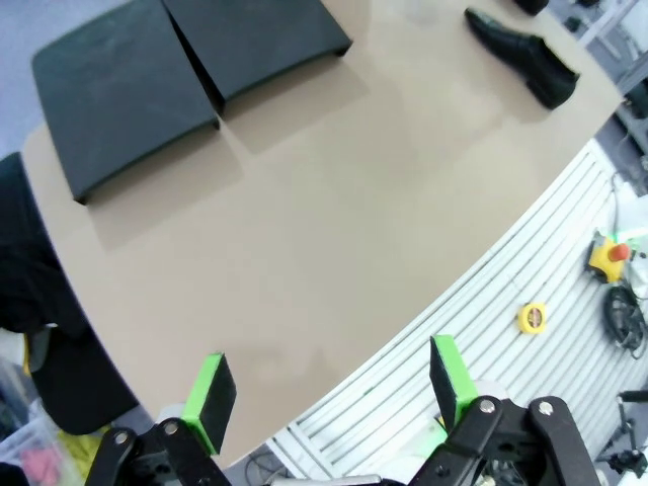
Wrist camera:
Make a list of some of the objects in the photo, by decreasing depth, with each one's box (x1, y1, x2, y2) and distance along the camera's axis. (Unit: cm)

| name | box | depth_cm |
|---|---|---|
| black cable coil | [603, 286, 648, 359] | 64.1 |
| black shoe | [465, 8, 579, 109] | 53.0 |

